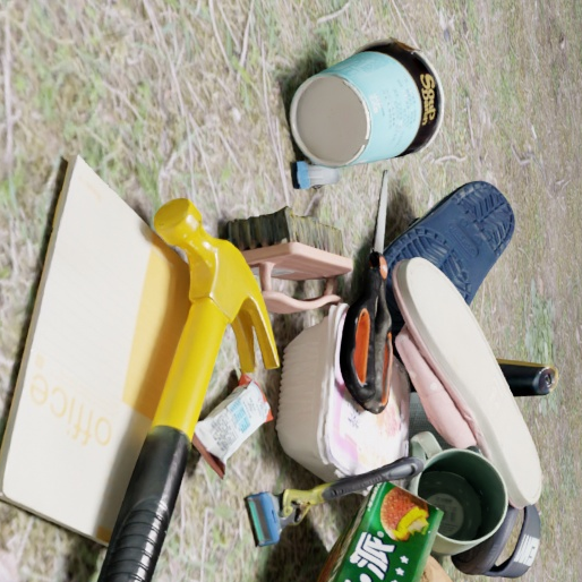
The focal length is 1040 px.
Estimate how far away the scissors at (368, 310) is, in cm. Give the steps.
Edge pixels: (383, 173), (374, 414)
Physical size parallel to the image plane ≈ 19.7 cm
Apparent size = sqrt((383 - 374)^2 + (414 - 173)^2) = 241 px
Distance from the camera = focal length * physical size / apparent size = 1040 * 19.7 / 241 = 85.0 cm
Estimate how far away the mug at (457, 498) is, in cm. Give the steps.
Edge pixels: (433, 434), (433, 553)
Physical size parallel to the image plane ≈ 10.8 cm
Apparent size = 553 - 434 = 119 px
Distance from the camera = focal length * physical size / apparent size = 1040 * 10.8 / 119 = 94.4 cm
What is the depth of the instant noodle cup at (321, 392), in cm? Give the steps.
Edge pixels: (338, 304), (337, 479)
Physical size parallel to the image plane ≈ 14.8 cm
Apparent size = sqrt((338 - 337)^2 + (479 - 304)^2) = 175 px
Distance from the camera = focal length * physical size / apparent size = 1040 * 14.8 / 175 = 88.0 cm
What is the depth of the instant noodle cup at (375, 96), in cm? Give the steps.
Edge pixels: (289, 106), (443, 105)
Physical size parallel to the image plane ≈ 13.5 cm
Apparent size = sqrt((443 - 289)^2 + (106 - 105)^2) = 154 px
Distance from the camera = focal length * physical size / apparent size = 1040 * 13.5 / 154 = 91.2 cm
